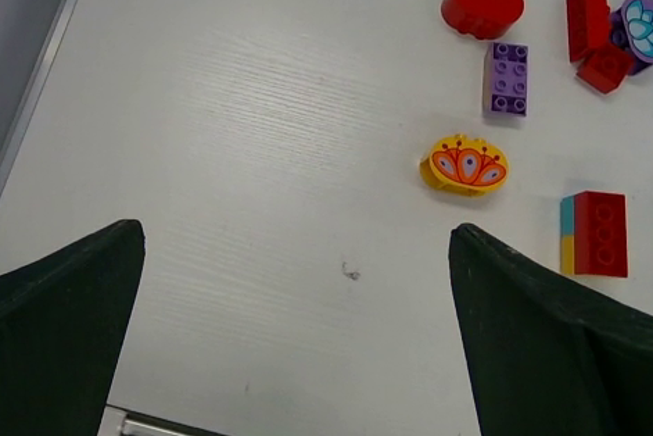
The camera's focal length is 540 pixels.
Query: In a per-half count of items, which half's total, right or left, does the yellow-orange lego at (466, 167) not add to?
Result: Left
Query: Of the two sideways gaps around the purple brick at (508, 78), is the gap to the left border the smaller one?
Result: No
